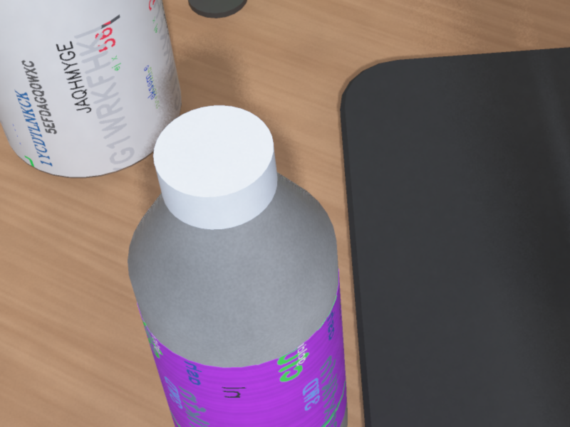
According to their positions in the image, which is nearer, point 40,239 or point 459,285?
point 459,285

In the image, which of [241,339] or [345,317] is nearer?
[241,339]

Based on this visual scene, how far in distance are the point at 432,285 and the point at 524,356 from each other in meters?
0.042

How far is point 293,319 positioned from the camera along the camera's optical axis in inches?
12.51

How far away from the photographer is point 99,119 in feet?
1.484

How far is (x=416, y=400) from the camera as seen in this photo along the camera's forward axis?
15.71 inches

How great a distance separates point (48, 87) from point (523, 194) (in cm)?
17.9

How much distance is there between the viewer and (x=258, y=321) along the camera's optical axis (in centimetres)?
31.4

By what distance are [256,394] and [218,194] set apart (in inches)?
2.92

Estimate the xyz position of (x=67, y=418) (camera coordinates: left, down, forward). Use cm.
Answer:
(7.5, 7.1, 41.6)

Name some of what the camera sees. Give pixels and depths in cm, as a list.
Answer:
- bottle (238, 282): 30.9 cm

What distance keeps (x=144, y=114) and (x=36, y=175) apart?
0.055 meters

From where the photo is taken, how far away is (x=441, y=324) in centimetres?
41.6

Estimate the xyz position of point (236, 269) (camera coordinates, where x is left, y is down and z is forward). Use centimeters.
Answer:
(1.2, 1.4, 30.8)

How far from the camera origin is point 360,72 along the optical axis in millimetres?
495

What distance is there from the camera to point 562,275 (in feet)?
1.395

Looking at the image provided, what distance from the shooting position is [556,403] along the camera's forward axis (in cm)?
39.5

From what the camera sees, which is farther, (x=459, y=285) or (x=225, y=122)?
(x=459, y=285)
